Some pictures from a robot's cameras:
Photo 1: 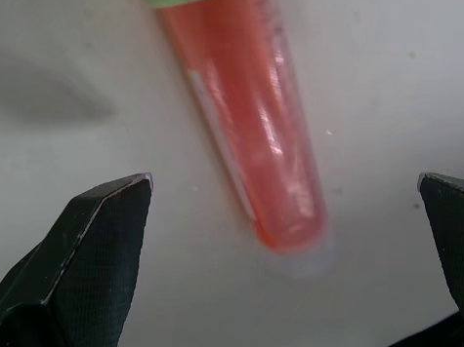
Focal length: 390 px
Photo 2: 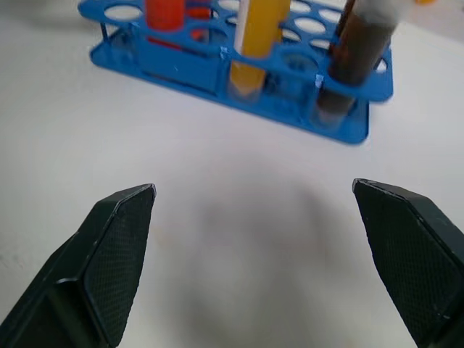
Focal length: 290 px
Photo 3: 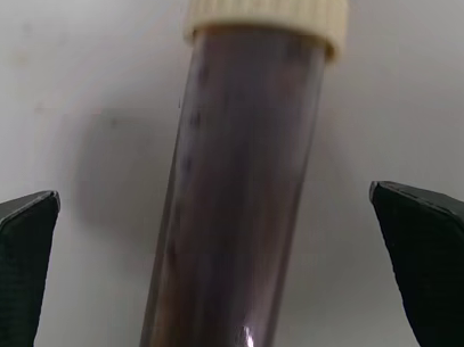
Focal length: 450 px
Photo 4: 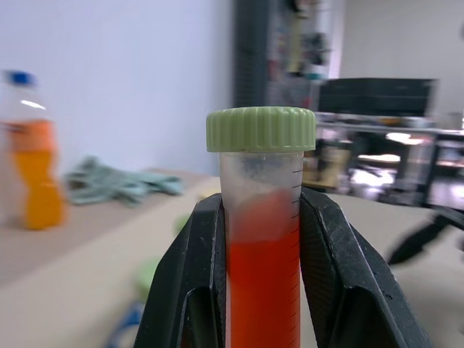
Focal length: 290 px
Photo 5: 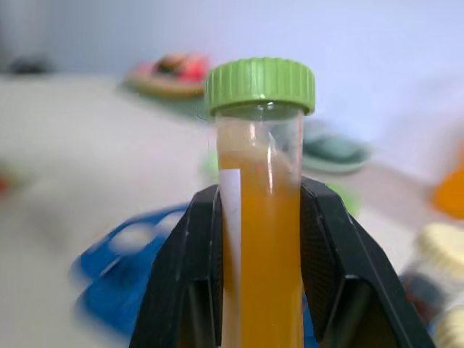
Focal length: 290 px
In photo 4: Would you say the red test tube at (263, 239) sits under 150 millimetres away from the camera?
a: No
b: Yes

b

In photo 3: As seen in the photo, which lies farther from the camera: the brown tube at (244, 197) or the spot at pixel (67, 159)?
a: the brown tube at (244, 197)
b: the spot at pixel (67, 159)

b

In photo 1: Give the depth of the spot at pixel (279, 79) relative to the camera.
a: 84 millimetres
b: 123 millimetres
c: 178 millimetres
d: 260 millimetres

b

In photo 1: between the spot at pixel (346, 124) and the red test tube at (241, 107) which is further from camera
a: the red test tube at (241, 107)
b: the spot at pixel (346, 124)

b

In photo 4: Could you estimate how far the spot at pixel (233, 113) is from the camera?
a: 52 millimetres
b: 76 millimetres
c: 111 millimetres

b

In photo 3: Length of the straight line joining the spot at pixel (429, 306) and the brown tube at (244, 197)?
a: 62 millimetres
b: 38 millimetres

b

